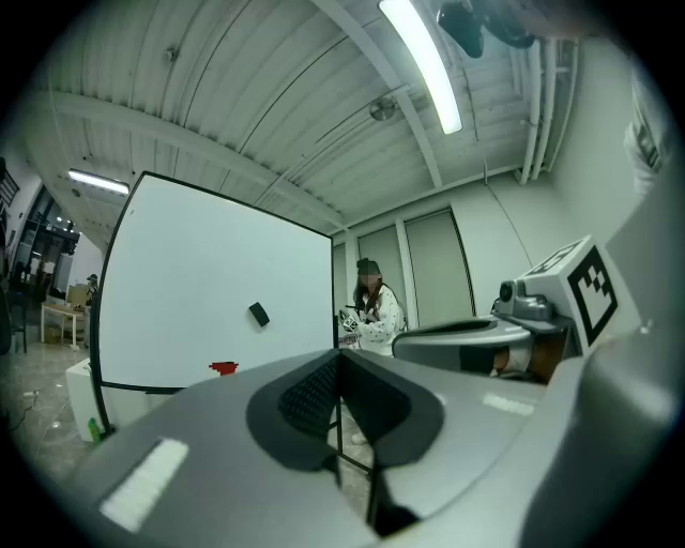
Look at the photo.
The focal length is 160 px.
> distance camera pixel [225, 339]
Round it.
About 53 centimeters
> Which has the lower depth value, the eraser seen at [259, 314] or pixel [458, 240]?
The eraser seen at [259, 314]
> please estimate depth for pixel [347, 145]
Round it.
About 146 centimeters
